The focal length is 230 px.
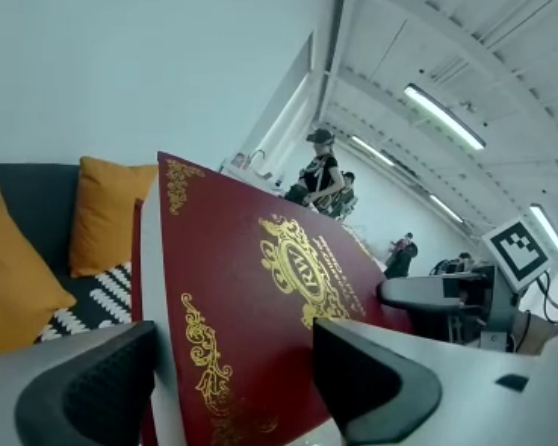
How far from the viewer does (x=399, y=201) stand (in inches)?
208.03

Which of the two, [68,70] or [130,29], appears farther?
[130,29]

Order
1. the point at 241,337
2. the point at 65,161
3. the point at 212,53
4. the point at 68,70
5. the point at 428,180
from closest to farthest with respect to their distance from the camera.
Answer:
the point at 241,337 < the point at 68,70 < the point at 65,161 < the point at 212,53 < the point at 428,180

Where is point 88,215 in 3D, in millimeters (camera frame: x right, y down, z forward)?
(-523, -16, 498)

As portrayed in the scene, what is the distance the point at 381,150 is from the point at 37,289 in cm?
552.8

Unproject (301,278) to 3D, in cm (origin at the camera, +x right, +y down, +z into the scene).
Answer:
(1.2, 2.9, 11.9)

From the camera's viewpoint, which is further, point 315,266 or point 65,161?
point 65,161

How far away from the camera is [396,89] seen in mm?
2862

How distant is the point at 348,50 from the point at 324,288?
3526 mm

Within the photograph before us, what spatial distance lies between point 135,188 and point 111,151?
0.678ft

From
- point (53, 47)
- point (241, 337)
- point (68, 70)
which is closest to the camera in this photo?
point (241, 337)

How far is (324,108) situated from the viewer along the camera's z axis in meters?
4.510

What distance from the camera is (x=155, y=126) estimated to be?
785 mm

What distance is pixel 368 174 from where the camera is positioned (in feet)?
17.179

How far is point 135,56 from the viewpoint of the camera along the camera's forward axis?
501 millimetres

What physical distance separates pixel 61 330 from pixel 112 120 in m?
0.641

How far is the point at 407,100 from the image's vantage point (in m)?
2.933

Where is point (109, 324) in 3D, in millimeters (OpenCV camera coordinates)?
(-439, 281, 479)

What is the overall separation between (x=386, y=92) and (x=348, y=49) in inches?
35.95

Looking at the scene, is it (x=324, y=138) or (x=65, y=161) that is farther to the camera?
(x=324, y=138)

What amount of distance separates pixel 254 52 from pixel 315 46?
1.673m

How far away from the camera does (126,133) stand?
2.181ft

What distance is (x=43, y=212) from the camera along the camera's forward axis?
42.0cm
